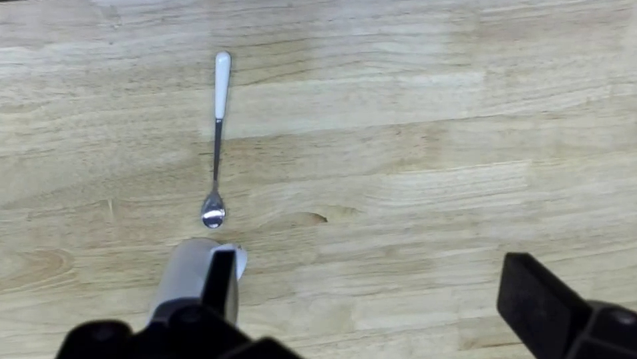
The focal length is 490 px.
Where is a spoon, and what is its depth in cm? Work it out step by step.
Position in the image: (213, 213)
Edge pixels: (212, 228), (218, 53)
Size in pixels = sqrt((218 - 212)^2 + (228 - 53)^2) = 175 px
Real size: about 17.7 cm
Depth = focal length * real size / size in pixels = 490 * 17.7 / 175 = 49.6 cm
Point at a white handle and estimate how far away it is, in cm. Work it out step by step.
Position in the image: (222, 59)
Edge pixels: (219, 118), (223, 51)
Size in pixels = sqrt((223 - 219)^2 + (118 - 51)^2) = 67 px
Real size: about 6.1 cm
Depth = focal length * real size / size in pixels = 490 * 6.1 / 67 = 44.6 cm
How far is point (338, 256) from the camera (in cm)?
55.1
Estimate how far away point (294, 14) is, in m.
0.437
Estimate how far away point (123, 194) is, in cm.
49.9
